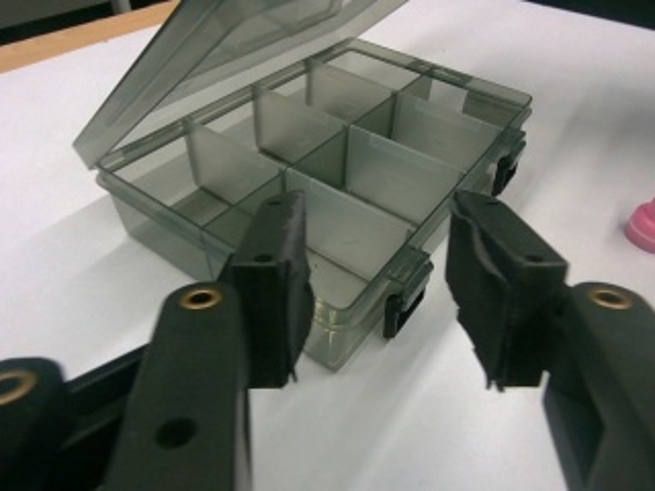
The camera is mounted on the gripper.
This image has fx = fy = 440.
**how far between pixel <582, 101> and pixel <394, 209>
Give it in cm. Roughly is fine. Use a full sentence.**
A string stretched from pixel <582, 101> to pixel <394, 209> would measure 22cm.

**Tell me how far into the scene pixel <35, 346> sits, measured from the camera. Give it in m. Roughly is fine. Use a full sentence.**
In camera coordinates, pixel <35, 346> has a depth of 0.17m.

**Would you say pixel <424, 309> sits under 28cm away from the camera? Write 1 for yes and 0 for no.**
1

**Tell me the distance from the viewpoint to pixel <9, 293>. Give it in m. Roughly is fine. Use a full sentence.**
The camera sees pixel <9, 293> at a depth of 0.19m.

